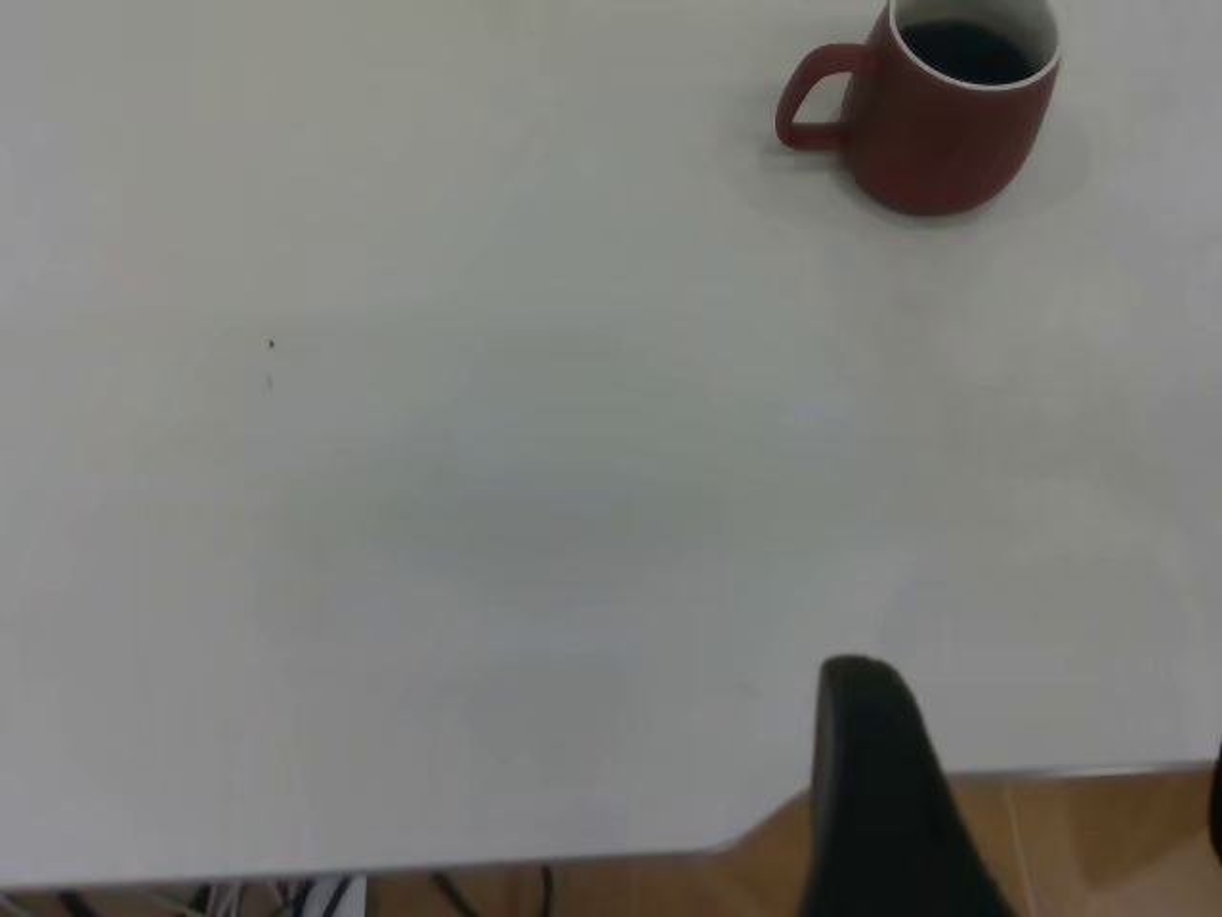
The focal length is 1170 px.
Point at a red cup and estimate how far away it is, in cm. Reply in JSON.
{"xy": [930, 142], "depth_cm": 53.8}
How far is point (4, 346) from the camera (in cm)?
53.6
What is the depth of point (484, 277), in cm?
56.3
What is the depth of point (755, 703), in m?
0.48
